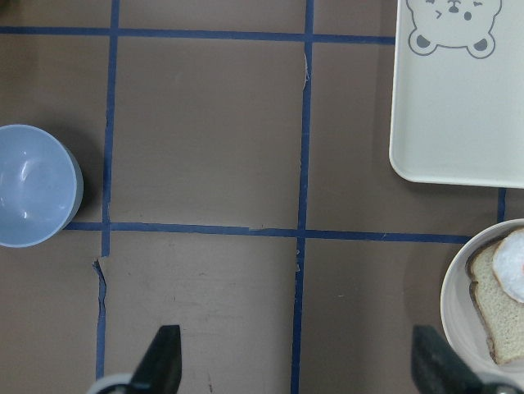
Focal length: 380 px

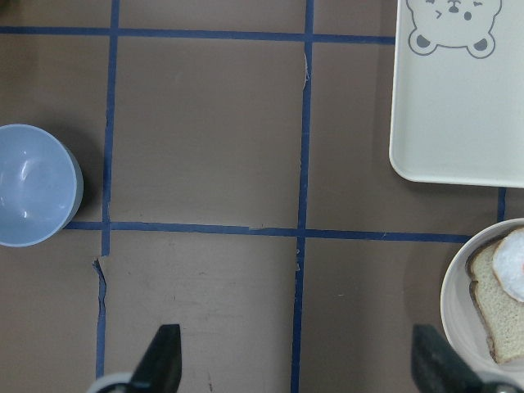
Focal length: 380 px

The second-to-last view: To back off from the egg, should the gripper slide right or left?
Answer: left
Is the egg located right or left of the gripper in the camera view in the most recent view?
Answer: right
